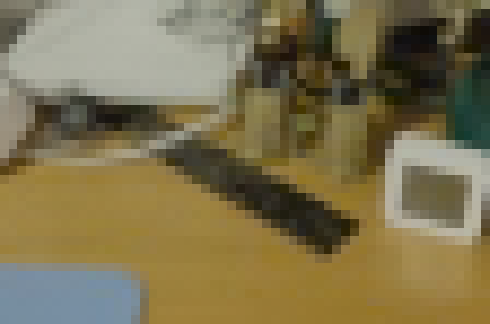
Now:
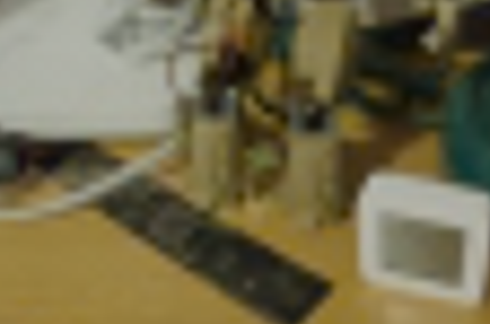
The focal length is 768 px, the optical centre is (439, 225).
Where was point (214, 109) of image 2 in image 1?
[268, 83]
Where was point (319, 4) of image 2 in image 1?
[356, 4]
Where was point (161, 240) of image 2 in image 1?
[218, 185]
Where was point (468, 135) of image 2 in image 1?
[471, 113]
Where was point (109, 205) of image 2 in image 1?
[171, 157]
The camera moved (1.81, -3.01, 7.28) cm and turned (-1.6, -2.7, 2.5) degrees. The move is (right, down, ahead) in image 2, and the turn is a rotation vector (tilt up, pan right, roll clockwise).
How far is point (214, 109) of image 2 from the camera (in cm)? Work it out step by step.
In image 1: (268, 83)
Lens distortion: too large to triangulate
Depth by eye: about 27.9 cm
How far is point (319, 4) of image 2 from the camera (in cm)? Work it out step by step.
In image 1: (356, 4)
Lens distortion: too large to triangulate
Depth by eye: about 26.7 cm
